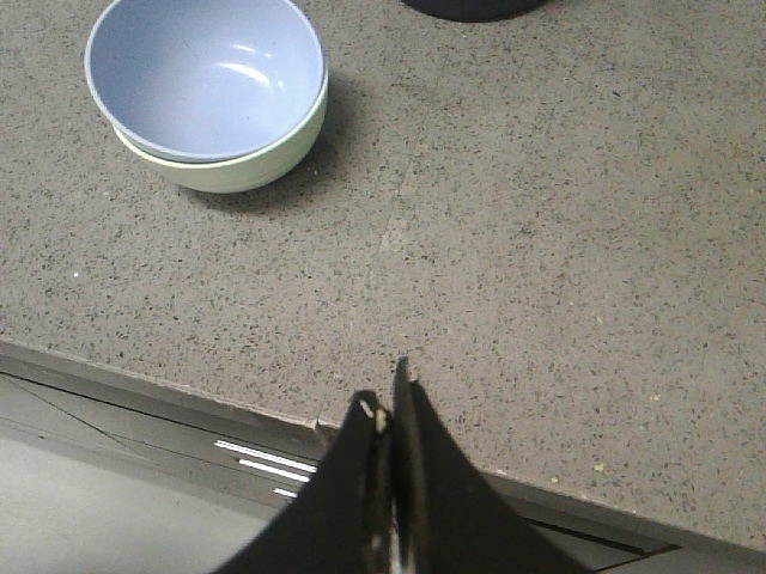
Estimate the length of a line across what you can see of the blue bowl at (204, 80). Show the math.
Physical size ≈ 12.6 cm
Edges: (87, 81), (322, 81)
Apparent size = 322 - 87 = 235 px
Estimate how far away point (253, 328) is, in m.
0.33
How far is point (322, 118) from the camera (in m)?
0.36
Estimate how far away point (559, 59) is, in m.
0.42
